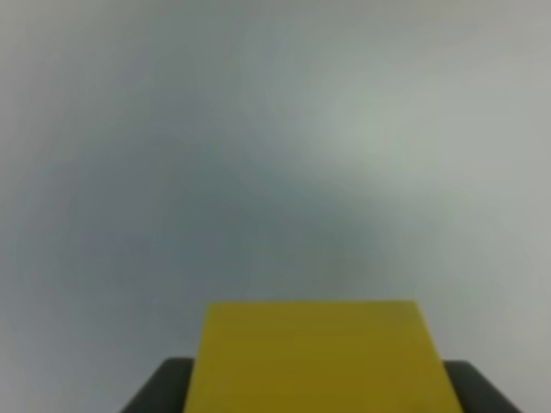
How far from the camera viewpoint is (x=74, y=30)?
20.8 cm

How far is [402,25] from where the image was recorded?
206 mm

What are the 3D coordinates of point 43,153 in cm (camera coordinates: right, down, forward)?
(-7.2, -1.6, 21.6)

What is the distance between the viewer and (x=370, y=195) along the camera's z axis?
0.216m

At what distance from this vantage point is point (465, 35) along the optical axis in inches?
8.11

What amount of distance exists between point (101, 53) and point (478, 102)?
0.115 metres

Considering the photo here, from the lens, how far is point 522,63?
0.681 ft

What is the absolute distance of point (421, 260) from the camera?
220mm

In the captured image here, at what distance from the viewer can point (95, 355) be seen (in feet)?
0.752

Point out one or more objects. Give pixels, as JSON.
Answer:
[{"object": "yellow block", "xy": [322, 378]}]

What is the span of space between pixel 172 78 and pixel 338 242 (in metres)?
0.073

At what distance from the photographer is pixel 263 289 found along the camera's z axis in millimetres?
223

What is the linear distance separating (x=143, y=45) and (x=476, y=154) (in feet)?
0.352

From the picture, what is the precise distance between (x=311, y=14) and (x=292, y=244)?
0.235 ft

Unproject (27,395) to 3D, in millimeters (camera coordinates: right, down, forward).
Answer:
(-83, 63, 233)
